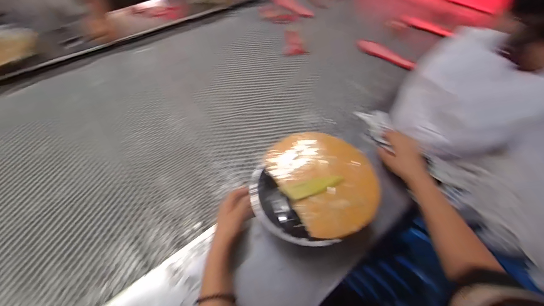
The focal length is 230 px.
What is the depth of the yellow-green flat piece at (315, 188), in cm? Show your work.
Edges: (285, 194), (343, 178)
Physical span ≈ 12.3 cm
Span in the image = √((343 - 285)² + (194 - 178)²) = 60 px
Distance = focal length · physical span / span in the image = 230 · 12.3 / 60 = 47.1 cm
